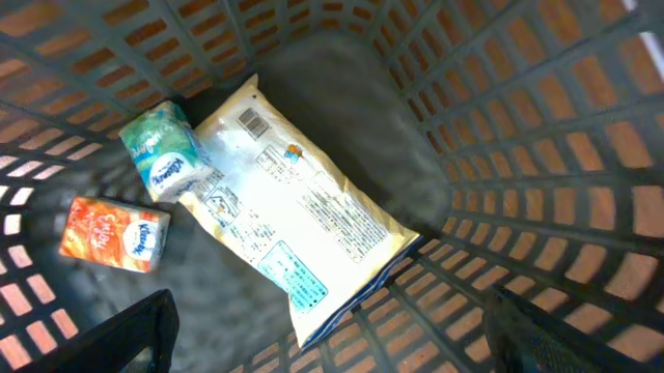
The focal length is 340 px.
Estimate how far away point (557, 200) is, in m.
0.21
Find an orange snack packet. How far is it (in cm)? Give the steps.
Pixel: (114, 237)
Edge pixels: (108, 264), (121, 204)
Apparent size = √((121 − 108)² + (264 − 204)²) = 61 px
Physical size ≈ 5.2 cm
Distance from the camera = focal length × physical size ÷ apparent size = 340 × 5.2 ÷ 61 = 29.0 cm
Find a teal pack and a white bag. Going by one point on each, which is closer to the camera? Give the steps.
Teal pack: at (171, 161), depth ≈ 25.6 cm
White bag: at (277, 205), depth ≈ 29.1 cm
Compare the depths: 25.6 < 29.1
Closer to the camera: teal pack
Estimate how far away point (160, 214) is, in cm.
29.2
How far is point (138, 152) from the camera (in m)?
0.27
